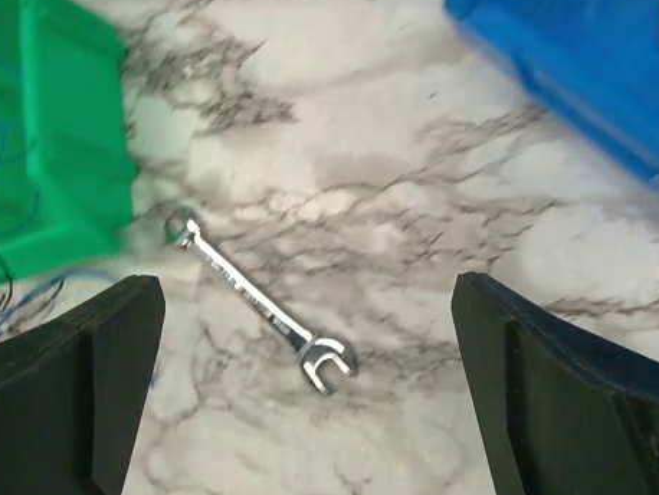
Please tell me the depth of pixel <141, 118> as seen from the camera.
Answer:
About 15 in.
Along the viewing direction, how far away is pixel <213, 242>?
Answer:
About 13 in.
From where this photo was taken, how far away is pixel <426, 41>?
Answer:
About 12 in.
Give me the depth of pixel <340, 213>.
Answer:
About 12 in.
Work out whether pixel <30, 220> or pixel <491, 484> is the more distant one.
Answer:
Pixel <30, 220>.
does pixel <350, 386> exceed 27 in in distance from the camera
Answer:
No.
